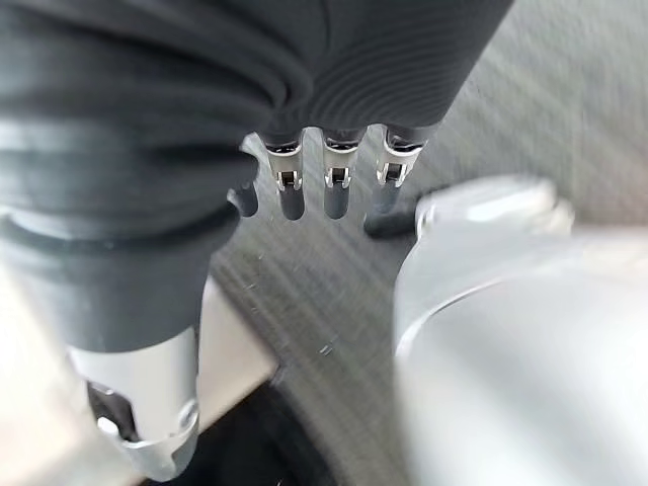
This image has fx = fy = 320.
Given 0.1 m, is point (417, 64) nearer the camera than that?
yes
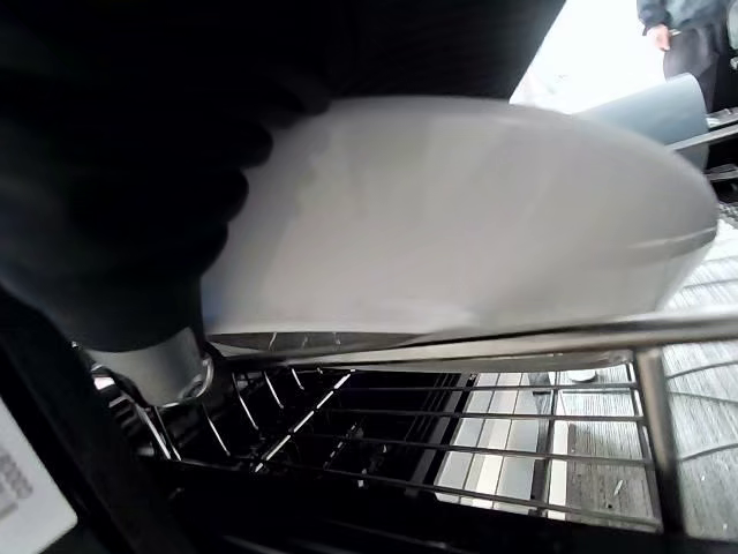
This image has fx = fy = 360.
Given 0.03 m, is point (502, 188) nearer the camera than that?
no
